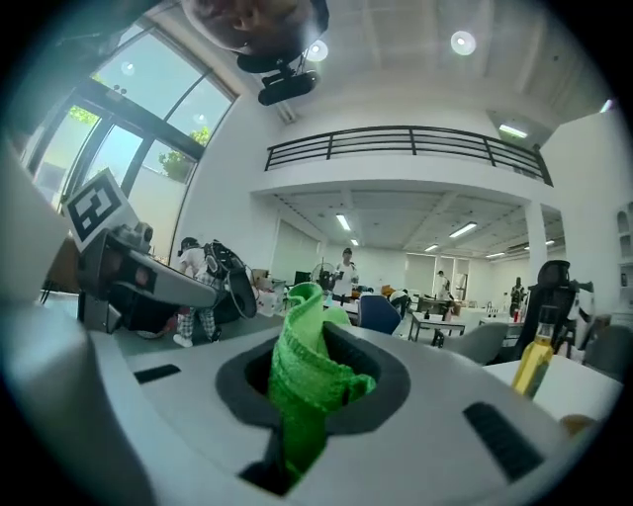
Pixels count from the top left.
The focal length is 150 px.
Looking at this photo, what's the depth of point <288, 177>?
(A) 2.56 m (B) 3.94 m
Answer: (A)
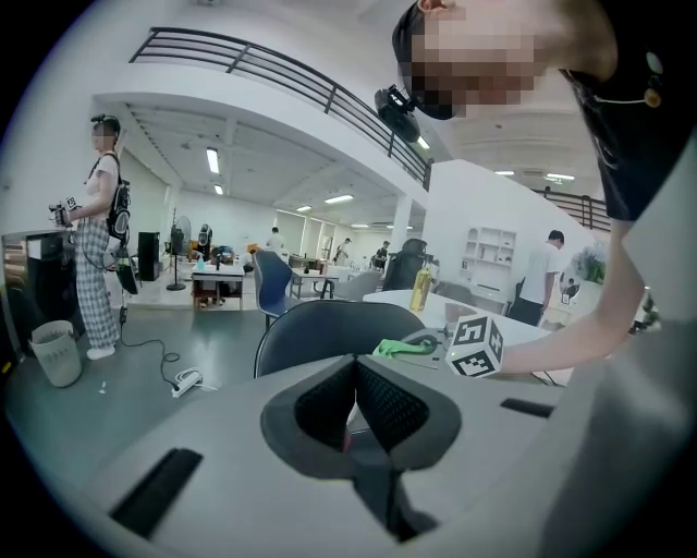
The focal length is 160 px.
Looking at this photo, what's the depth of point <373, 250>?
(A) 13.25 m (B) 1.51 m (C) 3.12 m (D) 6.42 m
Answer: (D)
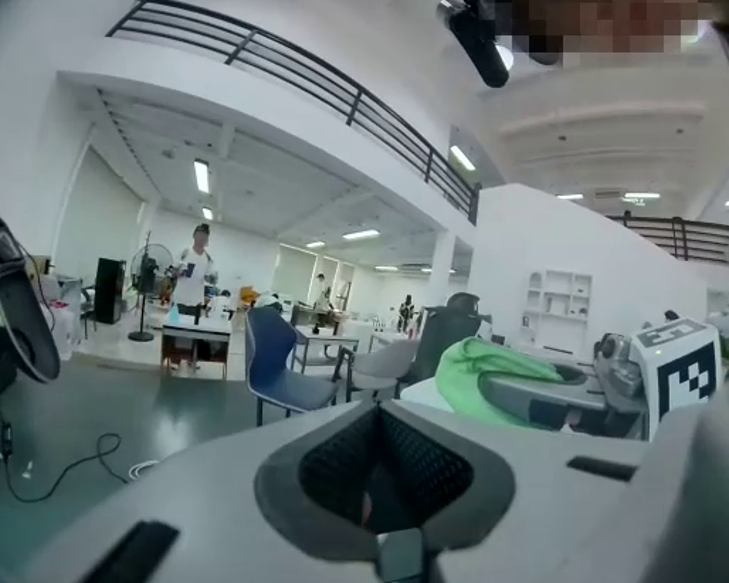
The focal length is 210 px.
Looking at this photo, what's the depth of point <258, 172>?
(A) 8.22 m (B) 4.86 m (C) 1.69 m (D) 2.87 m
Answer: (D)
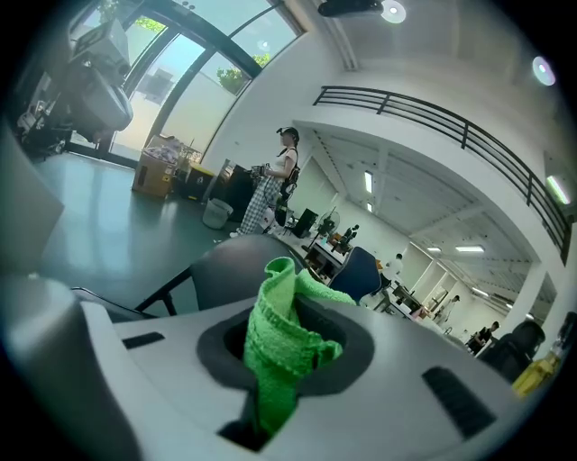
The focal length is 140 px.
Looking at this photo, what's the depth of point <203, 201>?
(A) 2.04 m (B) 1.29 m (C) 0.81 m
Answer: (A)
